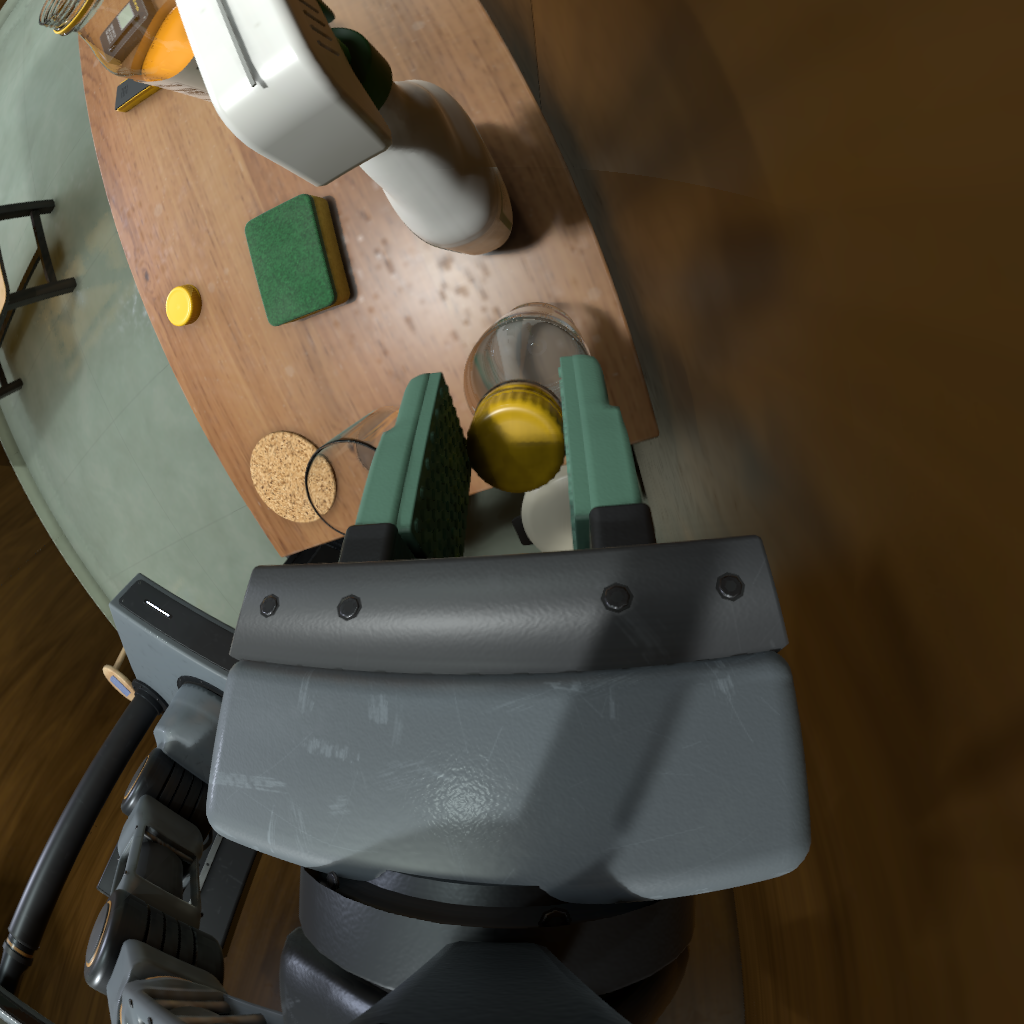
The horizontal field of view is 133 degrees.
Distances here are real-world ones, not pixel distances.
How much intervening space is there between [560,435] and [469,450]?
0.028 metres

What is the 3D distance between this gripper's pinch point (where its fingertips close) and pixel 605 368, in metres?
0.225

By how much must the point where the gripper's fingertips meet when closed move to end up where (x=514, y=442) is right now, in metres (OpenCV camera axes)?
(0.001, 0.009, 0.002)

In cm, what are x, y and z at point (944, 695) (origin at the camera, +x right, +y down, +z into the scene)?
(8.6, 3.6, 5.1)

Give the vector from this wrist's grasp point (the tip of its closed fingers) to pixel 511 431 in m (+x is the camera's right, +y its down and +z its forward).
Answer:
(0.000, 0.006, 0.000)

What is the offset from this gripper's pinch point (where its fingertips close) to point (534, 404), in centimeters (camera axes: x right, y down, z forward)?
(0.7, -0.2, -0.3)

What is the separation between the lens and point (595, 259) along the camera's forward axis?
0.927 feet

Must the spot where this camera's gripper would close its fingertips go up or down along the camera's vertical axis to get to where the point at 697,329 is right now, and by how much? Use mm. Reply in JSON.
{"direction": "up", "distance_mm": 54}

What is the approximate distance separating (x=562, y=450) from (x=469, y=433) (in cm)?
2.8

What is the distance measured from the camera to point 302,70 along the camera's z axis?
4.5 centimetres

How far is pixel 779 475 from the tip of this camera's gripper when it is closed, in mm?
96

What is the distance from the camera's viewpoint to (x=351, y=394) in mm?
352

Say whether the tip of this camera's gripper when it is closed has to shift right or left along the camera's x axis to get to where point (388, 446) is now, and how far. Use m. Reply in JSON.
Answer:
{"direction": "left", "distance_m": 0.029}

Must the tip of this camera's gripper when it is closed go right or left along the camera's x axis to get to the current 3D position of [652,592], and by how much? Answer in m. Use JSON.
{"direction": "right", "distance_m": 0.021}

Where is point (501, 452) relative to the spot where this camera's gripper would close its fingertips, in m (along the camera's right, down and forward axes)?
(-0.003, 0.011, 0.004)

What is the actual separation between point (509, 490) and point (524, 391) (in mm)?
31

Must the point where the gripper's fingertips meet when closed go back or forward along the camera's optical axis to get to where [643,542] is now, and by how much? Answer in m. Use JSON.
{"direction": "back", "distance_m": 0.055}

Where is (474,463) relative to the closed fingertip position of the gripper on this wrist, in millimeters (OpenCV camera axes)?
(-11, 14, 6)

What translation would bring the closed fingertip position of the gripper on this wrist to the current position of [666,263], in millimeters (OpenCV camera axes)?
(75, -90, 52)

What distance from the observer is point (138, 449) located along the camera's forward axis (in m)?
1.331
